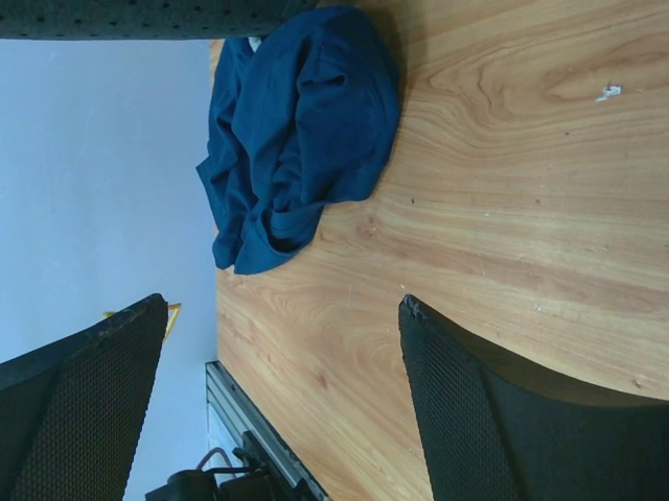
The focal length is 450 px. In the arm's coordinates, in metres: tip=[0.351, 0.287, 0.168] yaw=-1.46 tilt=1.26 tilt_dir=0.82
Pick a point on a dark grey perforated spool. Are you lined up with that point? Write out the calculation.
Dark grey perforated spool: at (73, 20)
Spot straight below the gripper: (562, 281)
Offset right in the image ≈ -0.196 m
Offset up in the image ≈ 0.159 m
Image right, in the arm's axes = (cos(yaw), sin(yaw)) = (cos(-1.46), sin(-1.46)) = (0.111, -0.994)
Image up, in the arm's axes = (-sin(yaw), cos(yaw)) = (0.994, 0.111)
Move = offset right × image right + offset up × image up = -0.196 × (0.111, -0.994) + 0.159 × (0.994, 0.111) = (0.136, 0.212) m
Goal = tip + move = (0.351, 0.287) + (0.136, 0.212) = (0.487, 0.499) m
Distance to move = √(0.136² + 0.212²) = 0.252 m
Lined up (within 0.02 m)? 0.252 ≥ 0.02, so no
